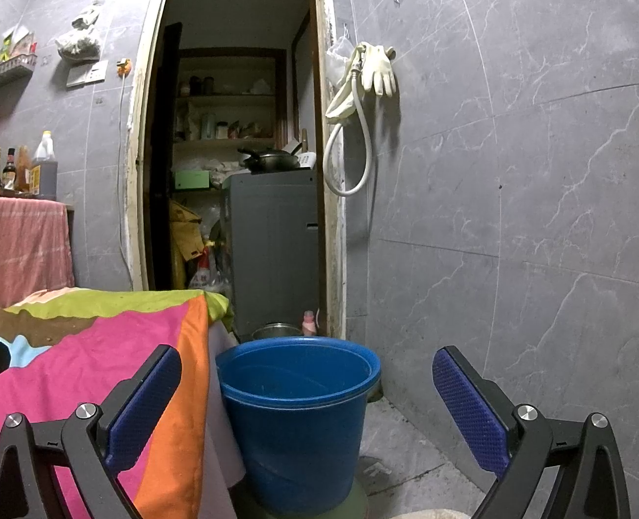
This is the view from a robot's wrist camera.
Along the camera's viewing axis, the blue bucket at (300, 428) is 0.34 m out.
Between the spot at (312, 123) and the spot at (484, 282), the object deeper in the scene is the spot at (312, 123).
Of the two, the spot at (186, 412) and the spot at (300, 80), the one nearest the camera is the spot at (186, 412).
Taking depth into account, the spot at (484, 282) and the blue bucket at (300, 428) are 0.48 m apart.
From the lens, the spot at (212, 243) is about 1.87 m away.
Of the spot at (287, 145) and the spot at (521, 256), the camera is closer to the spot at (521, 256).
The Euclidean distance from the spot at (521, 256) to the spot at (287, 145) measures 1.94 m.
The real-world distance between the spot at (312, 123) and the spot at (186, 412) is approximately 1.78 m.
